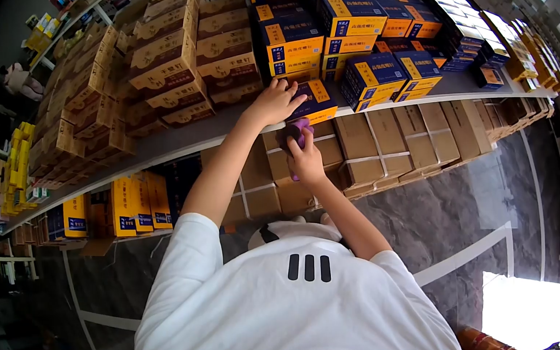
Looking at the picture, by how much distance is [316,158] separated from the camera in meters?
0.482

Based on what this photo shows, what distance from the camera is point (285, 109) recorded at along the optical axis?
1.447 ft

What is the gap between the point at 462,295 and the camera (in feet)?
4.462

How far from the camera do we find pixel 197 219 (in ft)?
1.161

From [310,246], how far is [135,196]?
1.168 m

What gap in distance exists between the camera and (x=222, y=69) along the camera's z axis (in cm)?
46.5

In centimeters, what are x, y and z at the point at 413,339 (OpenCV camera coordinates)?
(14.7, 18.4, 16.5)

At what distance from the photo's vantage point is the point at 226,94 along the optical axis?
0.528 metres

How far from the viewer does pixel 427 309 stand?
0.214 meters

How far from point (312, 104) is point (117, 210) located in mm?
1058

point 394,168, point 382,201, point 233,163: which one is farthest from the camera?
point 382,201

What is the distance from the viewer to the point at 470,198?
1.520 m

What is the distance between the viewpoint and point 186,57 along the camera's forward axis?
1.235 feet

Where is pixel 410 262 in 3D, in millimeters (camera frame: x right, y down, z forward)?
(1025, 687, 1450)

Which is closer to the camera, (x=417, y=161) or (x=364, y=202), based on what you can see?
(x=417, y=161)

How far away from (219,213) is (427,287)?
1.900 meters

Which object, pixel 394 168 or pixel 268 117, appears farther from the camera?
pixel 394 168

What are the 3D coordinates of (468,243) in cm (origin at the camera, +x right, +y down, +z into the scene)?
(172.9, 62.3, 144.1)

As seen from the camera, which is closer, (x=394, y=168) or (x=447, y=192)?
(x=394, y=168)

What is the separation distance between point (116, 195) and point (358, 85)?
1171 mm

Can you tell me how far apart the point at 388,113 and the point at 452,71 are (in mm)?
343

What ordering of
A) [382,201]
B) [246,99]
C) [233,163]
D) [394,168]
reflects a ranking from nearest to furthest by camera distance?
1. [233,163]
2. [246,99]
3. [394,168]
4. [382,201]

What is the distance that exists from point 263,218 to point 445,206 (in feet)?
4.922
